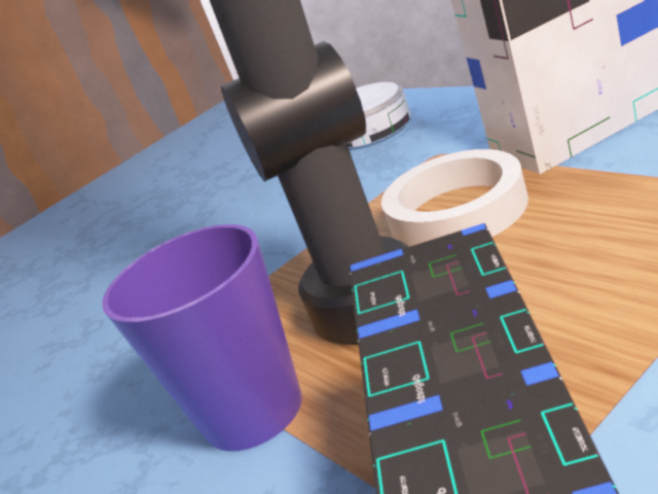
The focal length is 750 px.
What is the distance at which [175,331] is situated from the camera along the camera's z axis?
1.151 ft

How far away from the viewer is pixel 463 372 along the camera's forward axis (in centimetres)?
24.6

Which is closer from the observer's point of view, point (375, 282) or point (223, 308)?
point (375, 282)

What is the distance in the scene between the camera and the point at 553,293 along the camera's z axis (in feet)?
1.399

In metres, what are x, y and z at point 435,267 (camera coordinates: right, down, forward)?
(0.043, 0.008, 0.306)

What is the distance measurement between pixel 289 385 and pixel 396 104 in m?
0.377

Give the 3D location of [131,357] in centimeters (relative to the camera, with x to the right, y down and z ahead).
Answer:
(-13.9, 7.8, 52.9)

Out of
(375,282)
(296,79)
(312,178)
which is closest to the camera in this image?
(375,282)

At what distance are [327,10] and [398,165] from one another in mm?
2114

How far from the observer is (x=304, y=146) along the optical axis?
1.293ft

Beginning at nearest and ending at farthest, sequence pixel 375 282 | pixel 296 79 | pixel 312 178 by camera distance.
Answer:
pixel 375 282 → pixel 296 79 → pixel 312 178

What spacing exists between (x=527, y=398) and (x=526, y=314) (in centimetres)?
4.2

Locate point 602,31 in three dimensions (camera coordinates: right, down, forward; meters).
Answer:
(0.194, -0.152, 0.532)

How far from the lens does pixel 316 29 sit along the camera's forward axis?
2663 mm

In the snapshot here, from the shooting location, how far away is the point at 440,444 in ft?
0.728

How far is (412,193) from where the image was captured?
1.858ft

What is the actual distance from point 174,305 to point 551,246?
0.761 ft

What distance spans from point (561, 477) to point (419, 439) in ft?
0.146

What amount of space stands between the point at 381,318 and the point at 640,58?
0.376 m

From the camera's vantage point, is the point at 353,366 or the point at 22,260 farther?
the point at 22,260

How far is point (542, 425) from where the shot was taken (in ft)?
0.705

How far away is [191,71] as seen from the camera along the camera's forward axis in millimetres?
1006

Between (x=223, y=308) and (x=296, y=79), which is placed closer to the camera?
(x=223, y=308)
